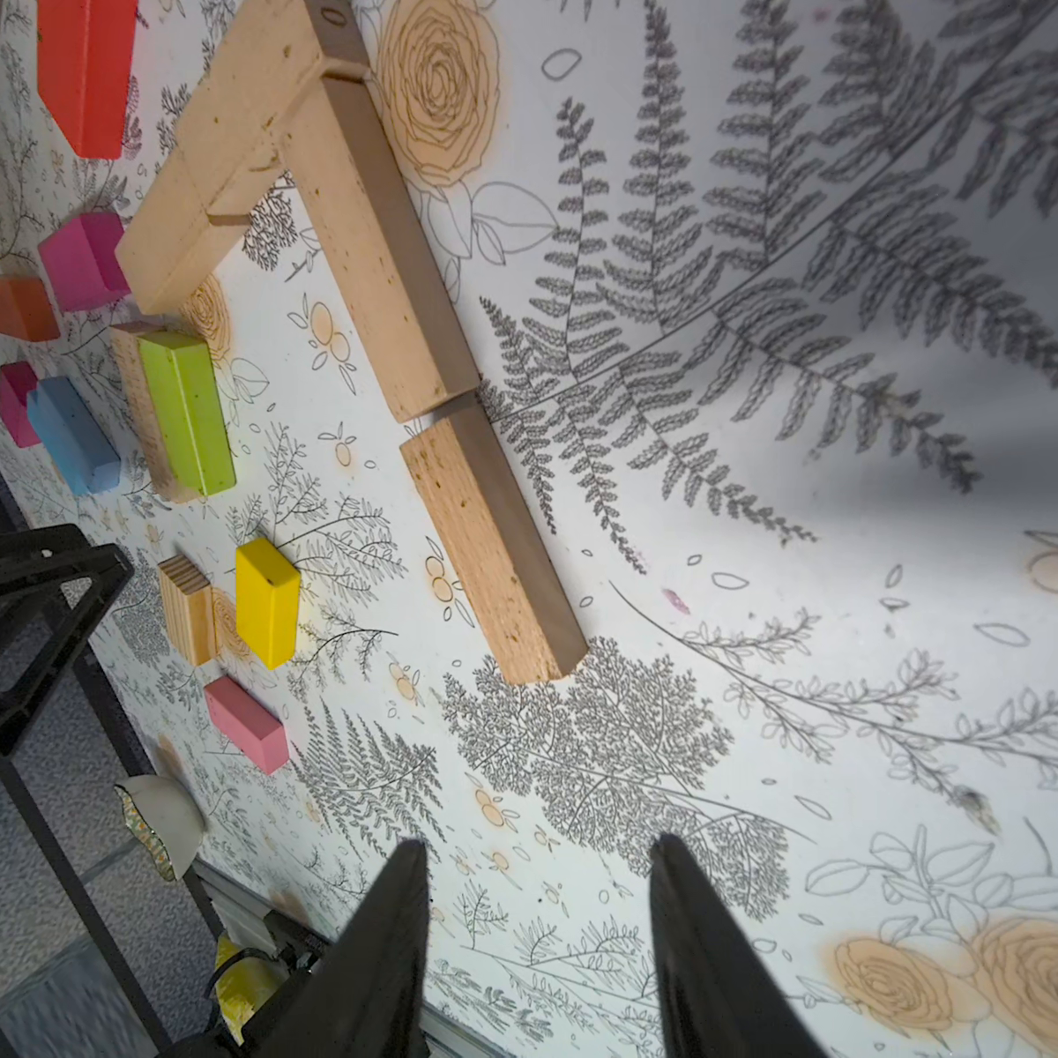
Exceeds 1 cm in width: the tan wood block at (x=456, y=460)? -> Yes
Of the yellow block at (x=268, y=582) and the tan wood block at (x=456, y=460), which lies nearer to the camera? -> The tan wood block.
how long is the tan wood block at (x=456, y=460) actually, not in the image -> Probably 7.4 cm.
